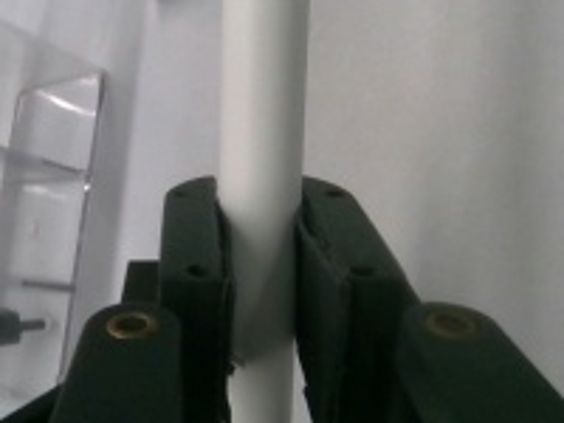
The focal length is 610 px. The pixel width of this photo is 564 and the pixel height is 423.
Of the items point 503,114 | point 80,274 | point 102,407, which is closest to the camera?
point 102,407

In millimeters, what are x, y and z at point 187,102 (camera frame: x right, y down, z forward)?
(-32, -36, 200)

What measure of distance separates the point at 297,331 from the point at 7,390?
0.140m

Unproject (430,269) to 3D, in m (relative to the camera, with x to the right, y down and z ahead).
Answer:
(0.034, 0.013, 0.150)

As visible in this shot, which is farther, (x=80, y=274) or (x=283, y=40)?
(x=80, y=274)

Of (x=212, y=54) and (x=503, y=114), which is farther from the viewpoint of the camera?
(x=212, y=54)

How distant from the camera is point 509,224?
143mm

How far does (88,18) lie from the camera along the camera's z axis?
0.239 meters

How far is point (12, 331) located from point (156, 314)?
0.143 metres

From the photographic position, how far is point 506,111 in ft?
0.483

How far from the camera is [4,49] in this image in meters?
0.186

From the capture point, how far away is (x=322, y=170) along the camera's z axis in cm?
16.9

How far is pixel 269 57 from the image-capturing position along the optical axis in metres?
0.082

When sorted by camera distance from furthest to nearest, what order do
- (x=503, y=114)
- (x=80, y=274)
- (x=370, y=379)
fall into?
(x=80, y=274) > (x=503, y=114) > (x=370, y=379)

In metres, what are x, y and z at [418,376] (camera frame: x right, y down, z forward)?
(0.014, 0.017, 0.068)

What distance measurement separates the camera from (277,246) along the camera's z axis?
0.091 meters

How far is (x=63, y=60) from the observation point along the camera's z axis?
209 millimetres

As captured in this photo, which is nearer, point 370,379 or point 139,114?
point 370,379

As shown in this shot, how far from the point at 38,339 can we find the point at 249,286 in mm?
139

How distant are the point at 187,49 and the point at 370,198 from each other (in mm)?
87

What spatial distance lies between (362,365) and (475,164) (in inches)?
3.30

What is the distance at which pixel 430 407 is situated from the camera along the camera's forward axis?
0.065 metres

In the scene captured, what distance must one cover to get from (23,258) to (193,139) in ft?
0.224
